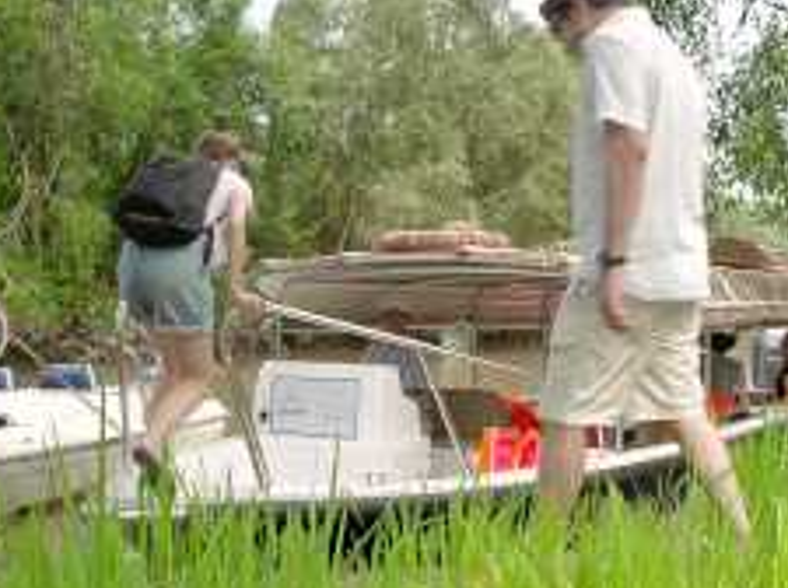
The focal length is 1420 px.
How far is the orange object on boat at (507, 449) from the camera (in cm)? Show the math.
Opposite edges: (474, 453), (539, 452)
Actual size ≈ 32.1 cm
Apparent size = √((539 - 474)² + (453 - 452)²) = 65 px
Distance from the camera = focal length × actual size / apparent size = 1420 × 32.1 / 65 = 701.3 cm
